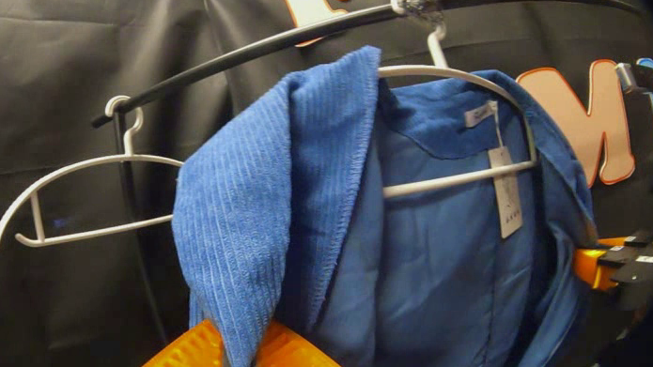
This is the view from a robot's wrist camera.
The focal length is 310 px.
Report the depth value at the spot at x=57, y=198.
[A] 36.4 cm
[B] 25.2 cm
[A]
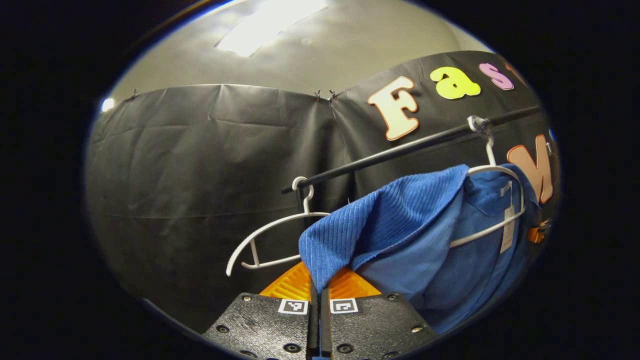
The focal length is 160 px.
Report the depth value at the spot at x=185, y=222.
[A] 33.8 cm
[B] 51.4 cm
[A]
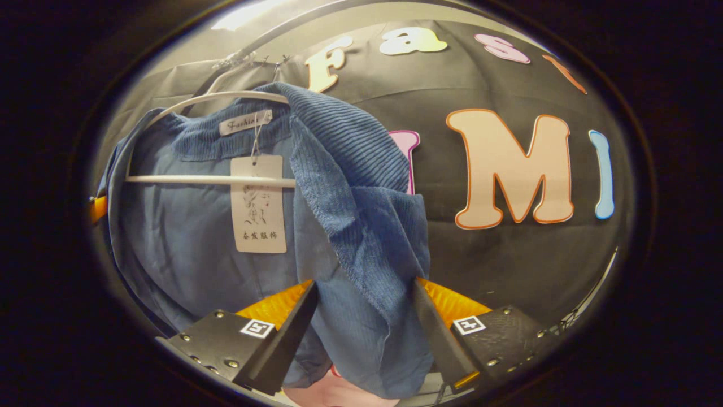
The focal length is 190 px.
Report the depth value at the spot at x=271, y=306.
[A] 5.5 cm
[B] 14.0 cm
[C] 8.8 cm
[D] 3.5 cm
[C]
